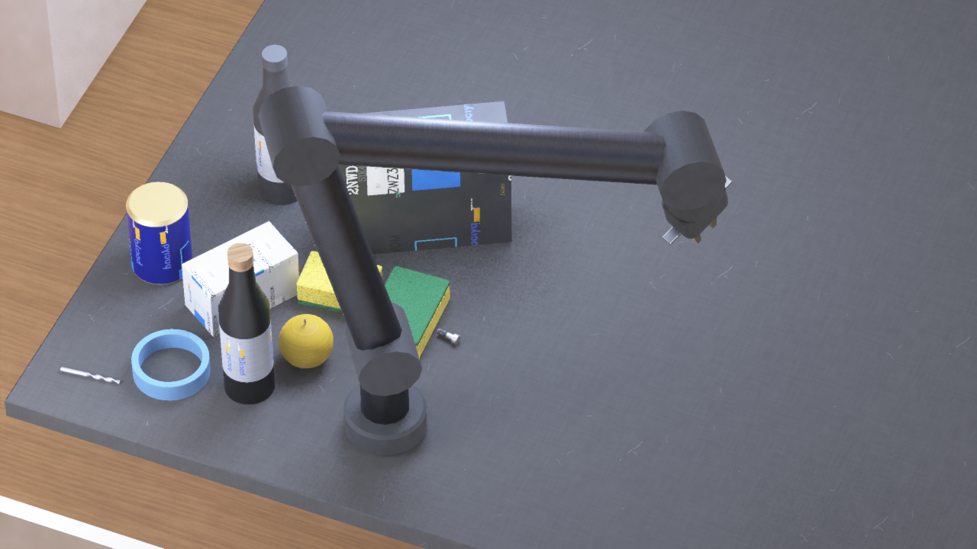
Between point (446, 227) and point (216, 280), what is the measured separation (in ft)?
0.98

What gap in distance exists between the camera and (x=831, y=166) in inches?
216.46

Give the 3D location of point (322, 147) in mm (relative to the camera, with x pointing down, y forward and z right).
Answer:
(-137, 4797, -179)

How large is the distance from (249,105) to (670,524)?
853mm

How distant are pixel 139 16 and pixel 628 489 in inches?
72.49

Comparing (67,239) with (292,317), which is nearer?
(292,317)

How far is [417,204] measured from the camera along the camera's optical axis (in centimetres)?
534.8

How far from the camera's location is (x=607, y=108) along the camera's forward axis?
5.57 m

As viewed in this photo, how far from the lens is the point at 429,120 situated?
4833 mm

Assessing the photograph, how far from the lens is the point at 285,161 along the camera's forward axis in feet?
15.74

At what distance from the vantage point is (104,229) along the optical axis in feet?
21.09

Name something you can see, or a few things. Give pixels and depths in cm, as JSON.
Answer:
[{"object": "box", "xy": [214, 274], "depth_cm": 528.3}, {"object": "can", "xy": [159, 232], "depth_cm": 529.9}]

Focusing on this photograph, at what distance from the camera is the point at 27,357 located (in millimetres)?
6260

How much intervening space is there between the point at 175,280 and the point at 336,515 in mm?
403

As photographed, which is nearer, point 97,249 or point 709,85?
point 709,85

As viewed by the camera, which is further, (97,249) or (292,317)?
(97,249)

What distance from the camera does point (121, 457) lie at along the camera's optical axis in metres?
6.13

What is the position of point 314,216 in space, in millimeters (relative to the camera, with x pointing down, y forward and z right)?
(-64, 4895, -191)
